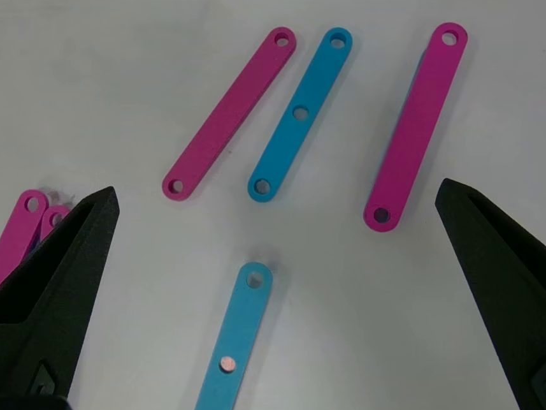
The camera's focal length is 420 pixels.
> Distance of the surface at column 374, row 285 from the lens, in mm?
243 millimetres
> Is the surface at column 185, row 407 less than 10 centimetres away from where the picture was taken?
No
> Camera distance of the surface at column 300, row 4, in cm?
26.9 centimetres
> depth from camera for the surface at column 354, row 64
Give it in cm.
26.2 centimetres
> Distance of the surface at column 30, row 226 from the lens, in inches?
9.6 inches
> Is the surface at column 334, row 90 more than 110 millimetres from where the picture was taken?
Yes
